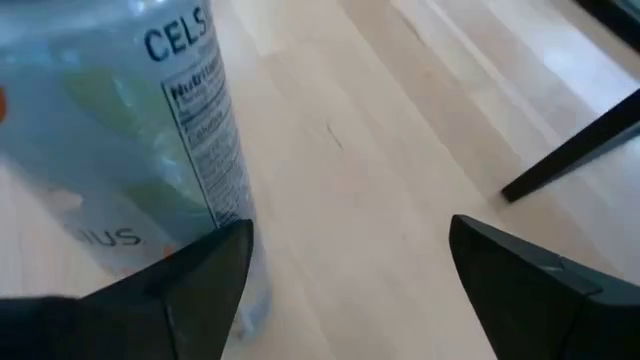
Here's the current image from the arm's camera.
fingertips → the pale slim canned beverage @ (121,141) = 7.1 centimeters.
